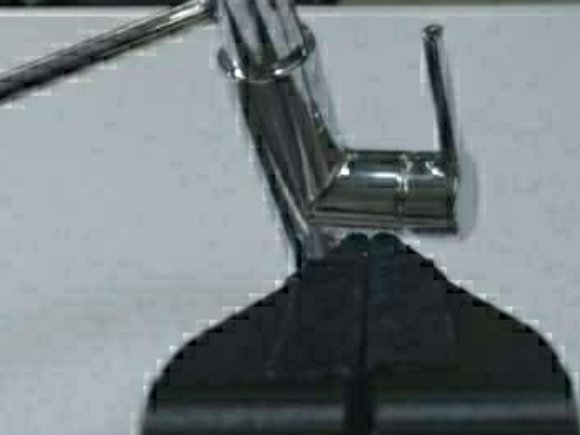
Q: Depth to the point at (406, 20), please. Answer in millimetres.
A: about 744 millimetres
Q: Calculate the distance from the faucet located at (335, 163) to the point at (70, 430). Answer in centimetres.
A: about 20.7 centimetres
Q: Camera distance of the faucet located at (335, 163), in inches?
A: about 17.6 inches
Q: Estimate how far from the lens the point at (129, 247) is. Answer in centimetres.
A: about 63.0 centimetres
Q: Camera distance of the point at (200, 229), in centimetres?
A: about 62.4 centimetres
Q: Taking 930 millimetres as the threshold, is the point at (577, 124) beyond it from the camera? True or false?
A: false
